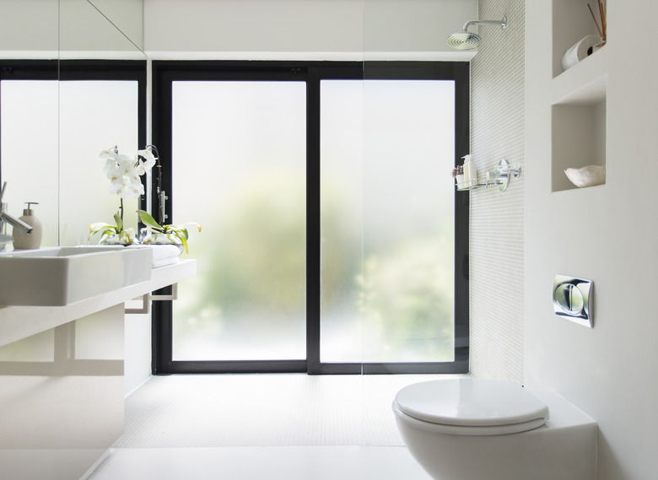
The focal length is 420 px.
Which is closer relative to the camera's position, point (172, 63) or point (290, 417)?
point (290, 417)

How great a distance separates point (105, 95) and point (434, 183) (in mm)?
1926

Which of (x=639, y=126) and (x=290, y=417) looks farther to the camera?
(x=290, y=417)

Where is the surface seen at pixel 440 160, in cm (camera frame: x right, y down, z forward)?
(51, -37, 195)

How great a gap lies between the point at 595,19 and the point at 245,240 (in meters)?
2.34

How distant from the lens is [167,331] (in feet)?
9.97

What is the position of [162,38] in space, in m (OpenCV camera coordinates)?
(-1.12, -1.35, 2.84)

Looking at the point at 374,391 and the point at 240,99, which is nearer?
the point at 374,391

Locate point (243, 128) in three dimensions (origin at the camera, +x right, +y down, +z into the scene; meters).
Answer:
(-0.62, -0.81, 3.07)

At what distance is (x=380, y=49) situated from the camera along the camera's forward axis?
1.98m

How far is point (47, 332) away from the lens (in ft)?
5.07

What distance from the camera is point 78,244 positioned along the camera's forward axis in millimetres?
2137

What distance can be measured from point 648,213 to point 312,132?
2.24 meters

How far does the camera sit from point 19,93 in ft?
5.42

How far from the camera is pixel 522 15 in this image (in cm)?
184

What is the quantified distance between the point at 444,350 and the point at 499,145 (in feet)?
3.15

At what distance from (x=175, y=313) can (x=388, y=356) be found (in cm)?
176

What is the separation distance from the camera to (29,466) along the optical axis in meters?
1.44

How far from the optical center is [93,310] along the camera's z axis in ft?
5.24

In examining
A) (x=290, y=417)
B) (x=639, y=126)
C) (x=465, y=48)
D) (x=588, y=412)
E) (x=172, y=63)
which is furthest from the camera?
(x=172, y=63)

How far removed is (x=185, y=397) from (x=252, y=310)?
28.7 inches

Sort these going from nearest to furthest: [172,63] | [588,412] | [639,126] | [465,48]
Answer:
1. [639,126]
2. [588,412]
3. [465,48]
4. [172,63]

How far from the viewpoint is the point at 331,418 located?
91.5 inches
